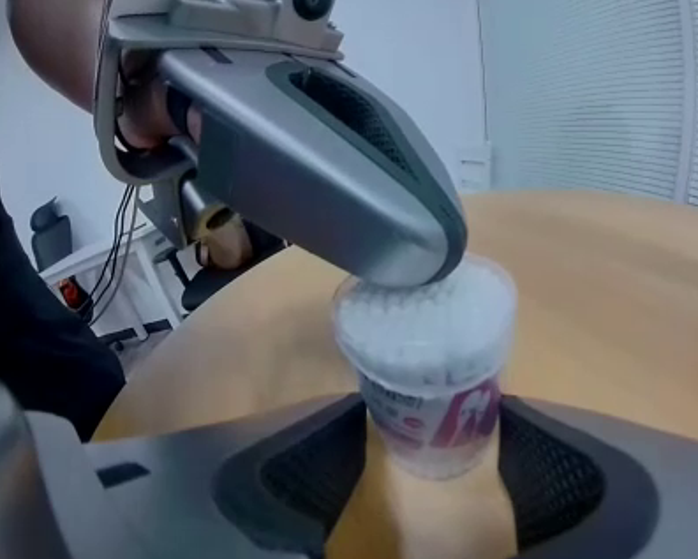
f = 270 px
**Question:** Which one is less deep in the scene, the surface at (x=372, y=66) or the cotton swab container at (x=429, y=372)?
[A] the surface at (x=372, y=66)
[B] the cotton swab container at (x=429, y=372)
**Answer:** B

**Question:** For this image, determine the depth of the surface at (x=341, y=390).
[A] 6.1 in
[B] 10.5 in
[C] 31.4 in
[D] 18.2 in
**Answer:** A

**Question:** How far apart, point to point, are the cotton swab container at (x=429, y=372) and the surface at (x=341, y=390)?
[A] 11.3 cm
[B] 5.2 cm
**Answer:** A

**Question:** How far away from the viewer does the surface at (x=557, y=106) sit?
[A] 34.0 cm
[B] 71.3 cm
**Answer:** B

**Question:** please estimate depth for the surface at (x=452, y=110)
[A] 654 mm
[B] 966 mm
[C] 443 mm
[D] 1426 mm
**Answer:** D

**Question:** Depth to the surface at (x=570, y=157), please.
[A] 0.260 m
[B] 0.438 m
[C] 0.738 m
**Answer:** C

